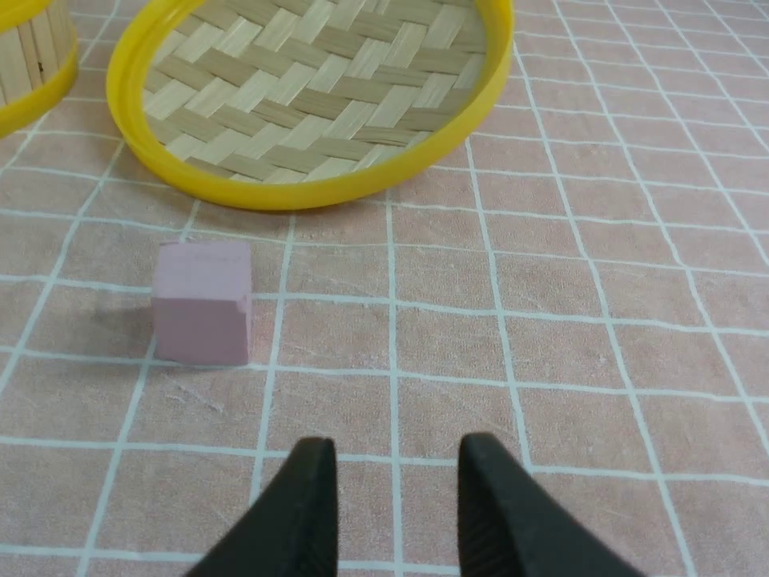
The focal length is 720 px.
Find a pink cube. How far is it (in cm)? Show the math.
Location: (203, 269)
Opposite edges: (202, 243), (202, 364)
Size in the image = 364 - 243 = 121 px
Real size ~ 4.7 cm
Depth = focal length * real size / size in the image = 720 * 4.7 / 121 = 28.0 cm
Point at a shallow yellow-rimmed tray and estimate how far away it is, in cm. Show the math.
Location: (292, 101)
Opposite edges: (109, 104), (493, 104)
Size in the image = 493 - 109 = 384 px
Real size ~ 20.7 cm
Depth = focal length * real size / size in the image = 720 * 20.7 / 384 = 38.8 cm
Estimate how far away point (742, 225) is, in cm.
38.8
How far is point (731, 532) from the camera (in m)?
0.247
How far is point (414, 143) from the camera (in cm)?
36.4
